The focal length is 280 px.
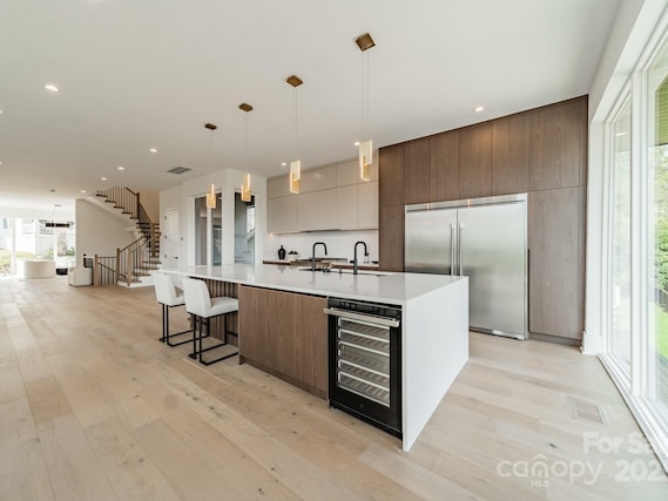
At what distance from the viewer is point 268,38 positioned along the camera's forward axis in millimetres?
2117

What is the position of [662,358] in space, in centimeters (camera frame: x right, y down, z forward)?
(206, 68, 182)

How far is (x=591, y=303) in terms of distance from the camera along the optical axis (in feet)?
9.87

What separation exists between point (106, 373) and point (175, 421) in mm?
1183

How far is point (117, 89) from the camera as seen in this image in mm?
2780

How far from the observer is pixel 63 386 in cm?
224

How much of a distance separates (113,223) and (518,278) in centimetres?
1184

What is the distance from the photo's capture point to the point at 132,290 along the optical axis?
724 cm

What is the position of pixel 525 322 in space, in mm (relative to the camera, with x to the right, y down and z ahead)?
(2252, 848, 3400)

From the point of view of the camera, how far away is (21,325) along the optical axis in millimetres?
3967

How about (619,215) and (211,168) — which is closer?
(619,215)

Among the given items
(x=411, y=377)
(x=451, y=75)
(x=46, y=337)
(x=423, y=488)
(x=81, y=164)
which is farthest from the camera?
(x=81, y=164)

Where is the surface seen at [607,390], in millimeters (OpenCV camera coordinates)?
(2122, 1088, 2252)

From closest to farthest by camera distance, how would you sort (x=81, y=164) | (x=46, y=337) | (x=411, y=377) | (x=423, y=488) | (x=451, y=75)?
1. (x=423, y=488)
2. (x=411, y=377)
3. (x=451, y=75)
4. (x=46, y=337)
5. (x=81, y=164)

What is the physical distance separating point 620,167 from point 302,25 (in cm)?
304

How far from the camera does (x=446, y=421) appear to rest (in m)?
1.85

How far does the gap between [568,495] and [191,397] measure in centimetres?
229

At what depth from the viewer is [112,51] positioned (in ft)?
7.29

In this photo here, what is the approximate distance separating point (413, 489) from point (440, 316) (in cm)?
103

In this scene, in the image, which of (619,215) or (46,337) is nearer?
(619,215)

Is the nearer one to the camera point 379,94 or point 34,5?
point 34,5

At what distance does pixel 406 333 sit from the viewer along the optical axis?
1555mm

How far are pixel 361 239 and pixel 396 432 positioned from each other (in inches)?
150
